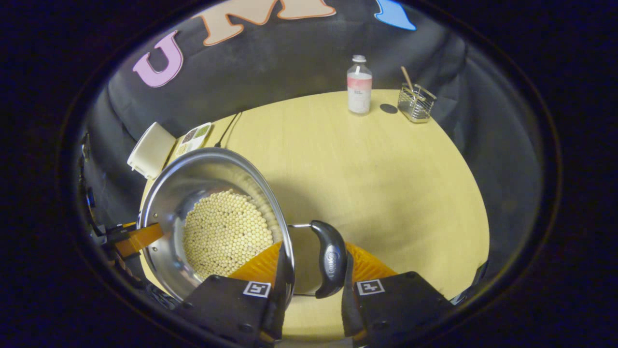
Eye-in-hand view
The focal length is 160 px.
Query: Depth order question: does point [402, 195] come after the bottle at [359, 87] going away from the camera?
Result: No.
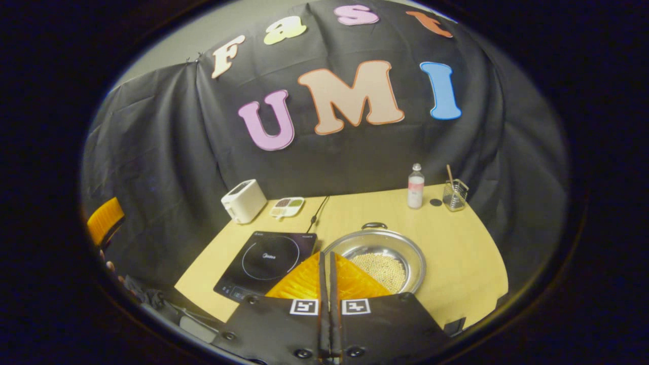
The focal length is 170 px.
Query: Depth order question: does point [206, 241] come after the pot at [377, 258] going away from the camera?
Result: Yes.
